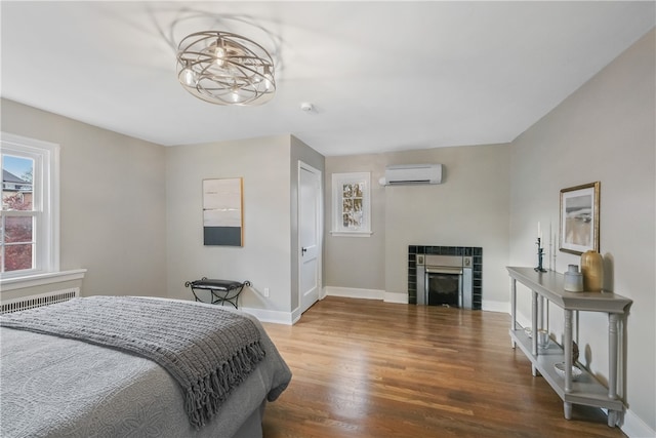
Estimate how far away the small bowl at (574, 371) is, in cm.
202.2
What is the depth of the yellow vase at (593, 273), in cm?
190.1
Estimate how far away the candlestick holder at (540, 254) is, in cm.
267.1
